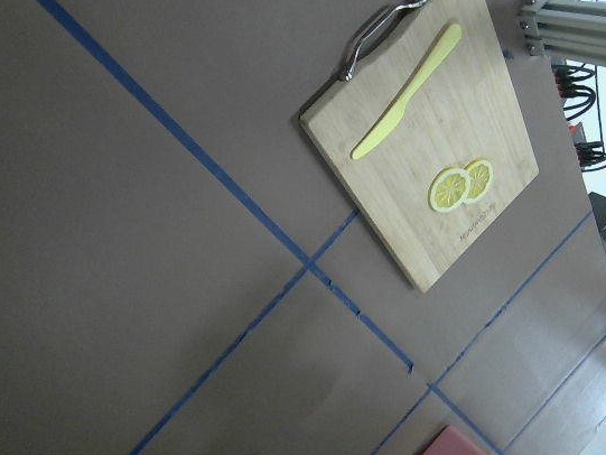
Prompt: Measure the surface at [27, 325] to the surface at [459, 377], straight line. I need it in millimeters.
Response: It's about 690 mm.

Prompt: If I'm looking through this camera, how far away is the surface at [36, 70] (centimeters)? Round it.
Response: Its depth is about 38 cm.

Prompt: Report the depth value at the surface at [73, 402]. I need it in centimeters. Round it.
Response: Estimated at 51 cm.

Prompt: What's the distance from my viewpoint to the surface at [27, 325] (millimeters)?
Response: 457 mm.

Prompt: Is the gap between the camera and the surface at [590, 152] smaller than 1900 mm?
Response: yes

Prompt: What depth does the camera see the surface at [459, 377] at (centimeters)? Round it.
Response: It's 89 cm away.

